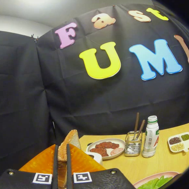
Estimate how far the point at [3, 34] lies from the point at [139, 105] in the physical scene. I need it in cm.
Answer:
145.7
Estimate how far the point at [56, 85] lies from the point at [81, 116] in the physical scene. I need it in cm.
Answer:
41.7
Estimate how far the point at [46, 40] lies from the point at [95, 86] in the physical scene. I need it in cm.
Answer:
88.1
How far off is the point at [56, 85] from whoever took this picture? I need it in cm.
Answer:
98.1
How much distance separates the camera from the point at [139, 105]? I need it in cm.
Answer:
71.1
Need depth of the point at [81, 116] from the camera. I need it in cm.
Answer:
89.0
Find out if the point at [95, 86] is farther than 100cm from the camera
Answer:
No
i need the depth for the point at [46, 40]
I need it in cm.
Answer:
103.4
